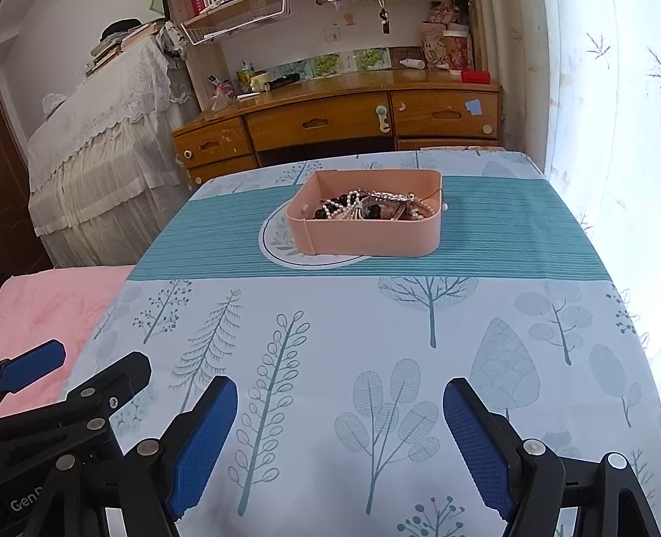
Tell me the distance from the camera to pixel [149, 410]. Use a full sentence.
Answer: The picture puts pixel [149, 410] at a depth of 0.254m.
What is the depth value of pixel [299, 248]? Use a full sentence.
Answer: Relative to the camera, pixel [299, 248] sits at a depth of 0.381m.
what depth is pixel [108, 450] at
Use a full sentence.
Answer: Along the camera's viewing axis, pixel [108, 450] is 0.074m out.
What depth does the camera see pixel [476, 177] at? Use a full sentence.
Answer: The distance from the camera to pixel [476, 177] is 0.453m.
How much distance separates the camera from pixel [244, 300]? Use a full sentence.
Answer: The distance from the camera to pixel [244, 300] is 0.344m.
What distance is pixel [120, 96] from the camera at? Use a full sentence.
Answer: The estimated depth of pixel [120, 96] from the camera is 1.057m.
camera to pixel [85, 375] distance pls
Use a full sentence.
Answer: Pixel [85, 375] has a depth from the camera of 0.307m.
